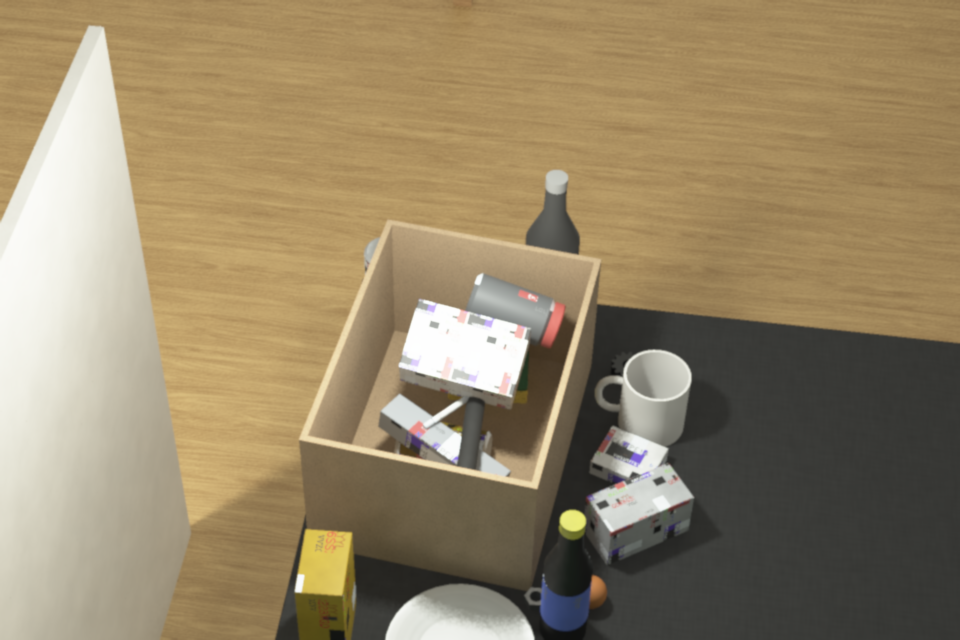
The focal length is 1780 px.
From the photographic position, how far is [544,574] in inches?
85.45

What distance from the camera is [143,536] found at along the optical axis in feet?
9.555

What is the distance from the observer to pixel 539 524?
2.259 m

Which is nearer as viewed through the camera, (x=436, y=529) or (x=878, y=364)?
(x=436, y=529)

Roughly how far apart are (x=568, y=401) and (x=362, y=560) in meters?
0.341

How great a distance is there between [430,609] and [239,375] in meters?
1.335

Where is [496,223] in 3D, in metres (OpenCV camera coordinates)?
(0.035, -0.207, 3.816)

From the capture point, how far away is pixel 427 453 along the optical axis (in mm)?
2354

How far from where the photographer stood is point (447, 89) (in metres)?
4.111

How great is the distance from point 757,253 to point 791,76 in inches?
23.63

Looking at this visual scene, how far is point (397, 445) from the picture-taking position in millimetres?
2395

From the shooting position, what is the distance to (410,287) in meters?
2.529

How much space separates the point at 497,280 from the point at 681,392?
29.1cm

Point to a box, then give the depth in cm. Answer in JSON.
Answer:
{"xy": [638, 513], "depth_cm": 230.1}

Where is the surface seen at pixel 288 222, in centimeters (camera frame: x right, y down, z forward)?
(-40.9, -20.8, 380.7)

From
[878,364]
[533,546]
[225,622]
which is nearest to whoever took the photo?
[533,546]

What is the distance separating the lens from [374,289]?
7.920ft

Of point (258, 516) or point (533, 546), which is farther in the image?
point (258, 516)
